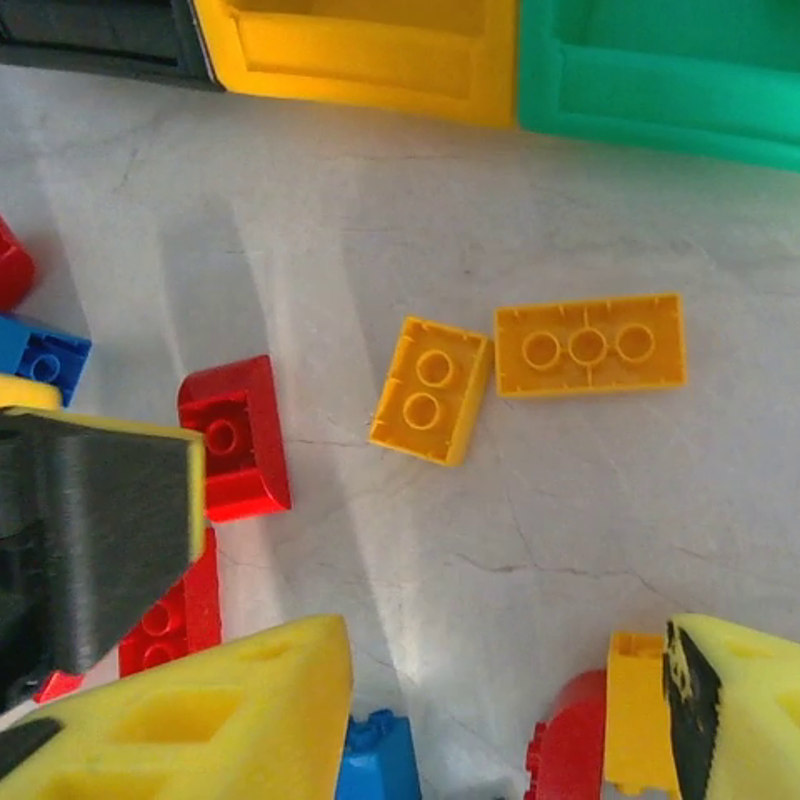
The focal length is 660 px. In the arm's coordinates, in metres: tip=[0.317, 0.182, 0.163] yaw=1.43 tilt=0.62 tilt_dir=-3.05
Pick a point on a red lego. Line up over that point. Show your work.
Red lego: at (227, 404)
Where the gripper would land: (574, 556)
Gap right in the picture ≈ -0.130 m
Gap up in the picture ≈ 0.058 m
Picture right, in the arm's axes = (cos(yaw), sin(yaw)) = (cos(1.43), sin(1.43)) = (0.140, 0.990)
Picture up, in the arm's axes = (-sin(yaw), cos(yaw)) = (-0.990, 0.140)
Move = gap right × picture right + gap up × picture up = -0.130 × (0.140, 0.990) + 0.058 × (-0.990, 0.140) = (-0.076, -0.121) m
Target = tip + move = (0.317, 0.182) + (-0.076, -0.121) = (0.241, 0.061) m
Length of the move = √((-0.076)² + (-0.121)²) = 0.143 m
Lined up to begin with (within 0.02 m)? 0.143 ≥ 0.02, so no
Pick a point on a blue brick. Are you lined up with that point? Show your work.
Blue brick: at (9, 345)
Where the gripper would land: (574, 556)
Gap right in the picture ≈ -0.222 m
Gap up in the picture ≈ 0.085 m
Picture right, in the arm's axes = (cos(yaw), sin(yaw)) = (cos(1.43), sin(1.43)) = (0.140, 0.990)
Picture up, in the arm's axes = (-sin(yaw), cos(yaw)) = (-0.990, 0.140)
Move = gap right × picture right + gap up × picture up = -0.222 × (0.140, 0.990) + 0.085 × (-0.990, 0.140) = (-0.115, -0.208) m
Target = tip + move = (0.317, 0.182) + (-0.115, -0.208) = (0.202, -0.026) m
Length of the move = √((-0.115)² + (-0.208)²) = 0.238 m
Lined up (within 0.02 m)? 0.238 ≥ 0.02, so no
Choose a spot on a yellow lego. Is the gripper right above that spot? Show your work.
Yellow lego: at (612, 342)
Where the gripper would land: (574, 556)
Gap right in the picture ≈ 0.016 m
Gap up in the picture ≈ 0.073 m
Picture right, in the arm's axes = (cos(yaw), sin(yaw)) = (cos(1.43), sin(1.43)) = (0.140, 0.990)
Picture up, in the arm's axes = (-sin(yaw), cos(yaw)) = (-0.990, 0.140)
Move = gap right × picture right + gap up × picture up = 0.016 × (0.140, 0.990) + 0.073 × (-0.990, 0.140) = (-0.070, 0.026) m
Target = tip + move = (0.317, 0.182) + (-0.070, 0.026) = (0.247, 0.208) m
Length of the move = √((-0.070)² + 0.026²) = 0.075 m
Lined up (within 0.02 m)? 0.075 ≥ 0.02, so no
